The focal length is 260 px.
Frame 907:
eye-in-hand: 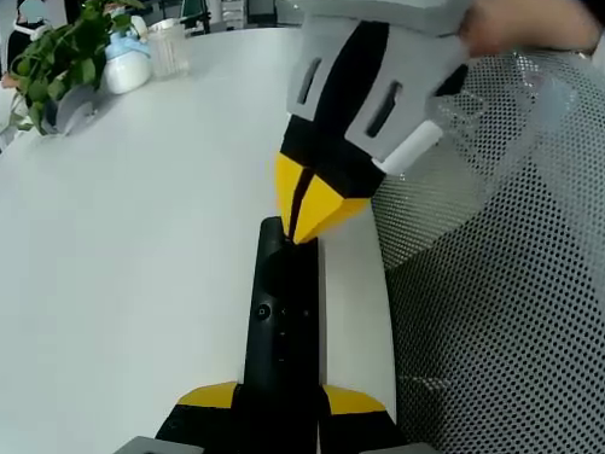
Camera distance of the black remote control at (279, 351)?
0.118 metres
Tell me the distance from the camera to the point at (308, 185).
0.134 metres
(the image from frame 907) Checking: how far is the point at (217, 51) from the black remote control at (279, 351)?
0.817 metres
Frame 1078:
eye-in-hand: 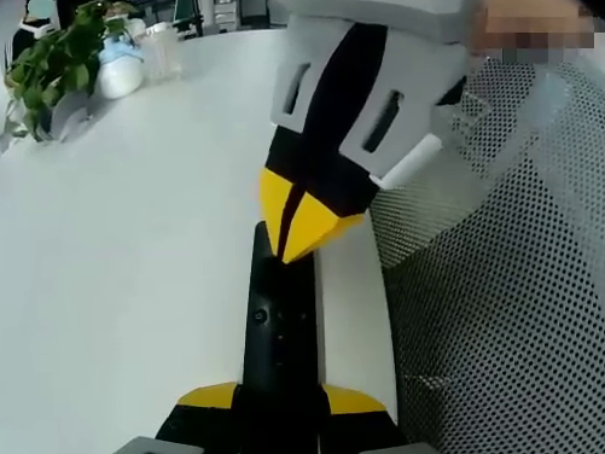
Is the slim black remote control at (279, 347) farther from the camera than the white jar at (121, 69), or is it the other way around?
the white jar
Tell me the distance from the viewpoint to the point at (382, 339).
0.136 metres
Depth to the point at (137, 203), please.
0.197 metres
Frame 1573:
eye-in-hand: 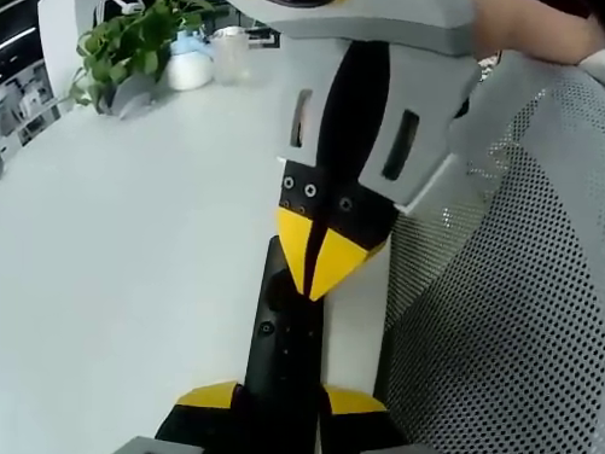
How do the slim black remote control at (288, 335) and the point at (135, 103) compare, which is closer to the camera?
the slim black remote control at (288, 335)
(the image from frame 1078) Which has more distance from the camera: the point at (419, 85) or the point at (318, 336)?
the point at (318, 336)
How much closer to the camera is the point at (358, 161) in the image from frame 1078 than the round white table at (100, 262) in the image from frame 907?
0.061 metres
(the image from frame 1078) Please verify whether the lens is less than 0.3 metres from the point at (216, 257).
yes
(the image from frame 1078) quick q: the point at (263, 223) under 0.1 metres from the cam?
no
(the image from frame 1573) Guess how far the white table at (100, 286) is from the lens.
0.150 metres
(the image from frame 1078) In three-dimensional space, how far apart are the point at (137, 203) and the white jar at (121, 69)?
0.431 metres
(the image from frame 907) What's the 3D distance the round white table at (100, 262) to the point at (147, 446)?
0.167 metres
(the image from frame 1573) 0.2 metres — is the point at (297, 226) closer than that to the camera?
yes
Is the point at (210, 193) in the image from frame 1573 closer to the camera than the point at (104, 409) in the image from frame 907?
no
